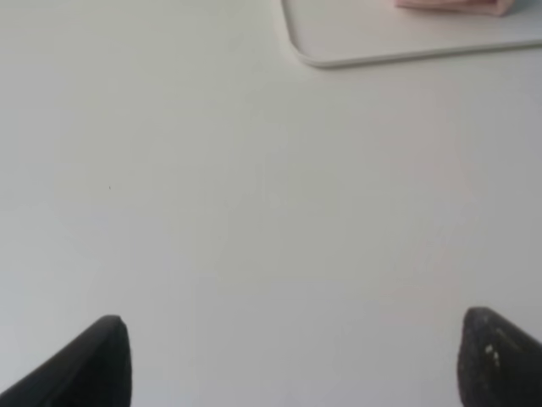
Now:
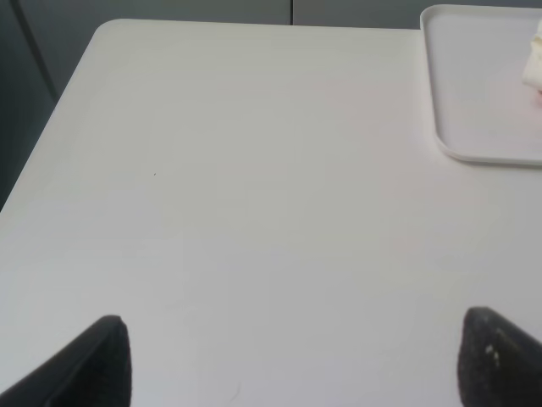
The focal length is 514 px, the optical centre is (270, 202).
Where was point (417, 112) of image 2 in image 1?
[271, 15]
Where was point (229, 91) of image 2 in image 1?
[58, 21]
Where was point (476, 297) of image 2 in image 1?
[349, 205]
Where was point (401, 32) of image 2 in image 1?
out of view
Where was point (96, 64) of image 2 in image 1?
out of view
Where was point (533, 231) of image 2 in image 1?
[395, 127]
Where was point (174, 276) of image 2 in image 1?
[40, 254]
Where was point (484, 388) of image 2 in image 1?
on the gripper
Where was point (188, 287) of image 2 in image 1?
[58, 262]
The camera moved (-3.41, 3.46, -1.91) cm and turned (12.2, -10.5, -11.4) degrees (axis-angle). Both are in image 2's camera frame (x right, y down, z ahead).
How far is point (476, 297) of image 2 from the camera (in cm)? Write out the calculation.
In image 1: (349, 205)
Lens distortion: small
Without the rotation = (349, 205) rotated by (-12.2, 10.5, 11.4) degrees = (439, 346)
Shift in y = 346 - 297 = 49 px
Pixels from centre = 346 - 202 = 144 px
Depth = (focal length * move down - pixels from centre * move ahead) / shift = (514 * 3.46 - 144 * (-1.91)) / 49 = (1778.44 - (-275.04)) / 49 = 2053.48 / 49 = 41.9 cm
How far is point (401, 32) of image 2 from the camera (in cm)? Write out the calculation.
In image 1: out of view, so can't triangulate
Depth ≈ 64.3 cm
